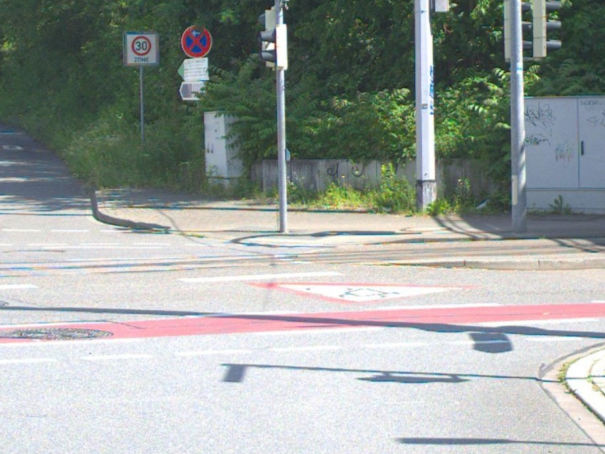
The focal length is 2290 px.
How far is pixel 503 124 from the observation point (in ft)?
117

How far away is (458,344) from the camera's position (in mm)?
16610

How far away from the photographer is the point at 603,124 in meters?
34.2

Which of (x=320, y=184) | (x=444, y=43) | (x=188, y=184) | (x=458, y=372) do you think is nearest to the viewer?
(x=458, y=372)

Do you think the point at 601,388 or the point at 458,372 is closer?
the point at 601,388

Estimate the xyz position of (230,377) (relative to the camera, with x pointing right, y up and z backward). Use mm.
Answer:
(-453, -943, -14498)

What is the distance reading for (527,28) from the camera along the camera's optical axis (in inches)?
1242

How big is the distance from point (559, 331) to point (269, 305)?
2.62 meters

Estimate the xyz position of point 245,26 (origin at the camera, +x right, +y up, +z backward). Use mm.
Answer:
(-1043, 3605, -41395)

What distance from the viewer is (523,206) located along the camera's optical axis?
3478 cm

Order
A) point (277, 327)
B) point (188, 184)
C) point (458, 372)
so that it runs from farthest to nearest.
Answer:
point (188, 184), point (277, 327), point (458, 372)

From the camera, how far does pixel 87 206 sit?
122 feet

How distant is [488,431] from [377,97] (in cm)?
2531

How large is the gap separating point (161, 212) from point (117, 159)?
344 inches

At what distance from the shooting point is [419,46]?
37.7 meters

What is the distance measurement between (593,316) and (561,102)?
16.0 meters

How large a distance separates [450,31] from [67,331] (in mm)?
18045

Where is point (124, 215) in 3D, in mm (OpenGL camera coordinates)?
(-2702, 173, -34679)

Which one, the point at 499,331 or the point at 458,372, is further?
the point at 499,331

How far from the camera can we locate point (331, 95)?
128 ft

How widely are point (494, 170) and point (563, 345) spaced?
61.6ft

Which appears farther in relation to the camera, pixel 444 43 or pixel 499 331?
pixel 444 43

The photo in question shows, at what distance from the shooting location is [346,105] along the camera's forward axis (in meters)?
38.7
